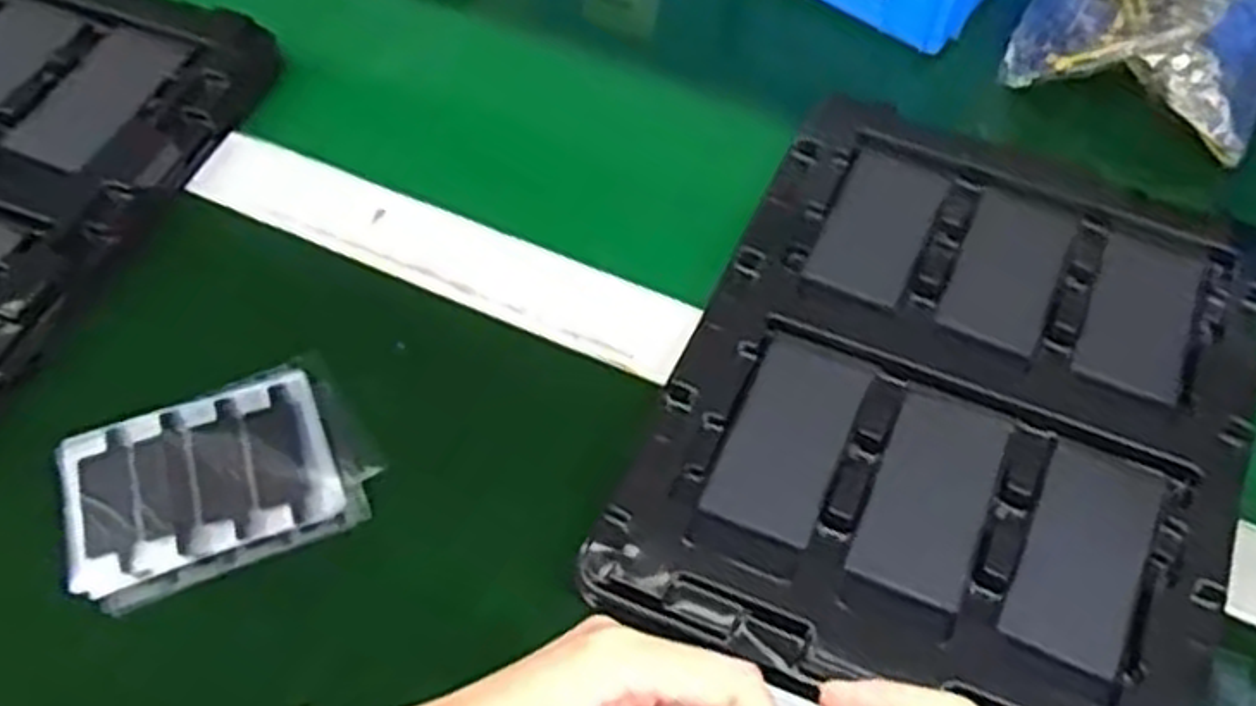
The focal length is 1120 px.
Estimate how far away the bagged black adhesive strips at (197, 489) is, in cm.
44.6
